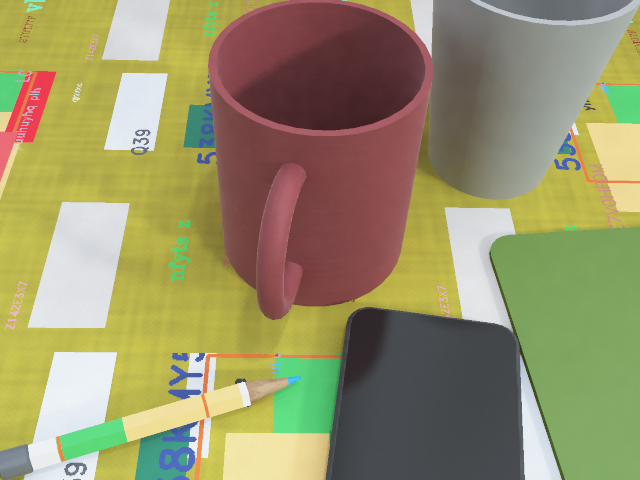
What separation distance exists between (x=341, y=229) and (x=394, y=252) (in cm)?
4.7

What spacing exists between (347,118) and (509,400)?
0.14 meters

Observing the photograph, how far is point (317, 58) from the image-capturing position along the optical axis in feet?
1.10

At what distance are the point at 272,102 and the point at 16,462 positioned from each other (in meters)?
0.18

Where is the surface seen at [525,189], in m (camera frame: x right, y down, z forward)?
(0.102, -0.025, 0.381)

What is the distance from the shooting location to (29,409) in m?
0.30

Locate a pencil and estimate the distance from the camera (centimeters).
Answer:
[135, 426], 28.5 centimeters

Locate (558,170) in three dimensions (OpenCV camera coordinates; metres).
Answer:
(0.123, -0.036, 0.398)

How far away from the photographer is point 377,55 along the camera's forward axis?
0.32 metres

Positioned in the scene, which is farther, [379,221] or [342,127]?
[342,127]

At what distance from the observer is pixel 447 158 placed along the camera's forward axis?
14.78 inches

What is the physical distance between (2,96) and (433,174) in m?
0.24

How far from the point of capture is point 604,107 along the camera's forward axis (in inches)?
17.02

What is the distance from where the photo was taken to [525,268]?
351 millimetres

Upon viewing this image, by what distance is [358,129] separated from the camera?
26.4 centimetres

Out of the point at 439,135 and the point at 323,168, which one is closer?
the point at 323,168

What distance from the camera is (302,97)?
1.147 feet
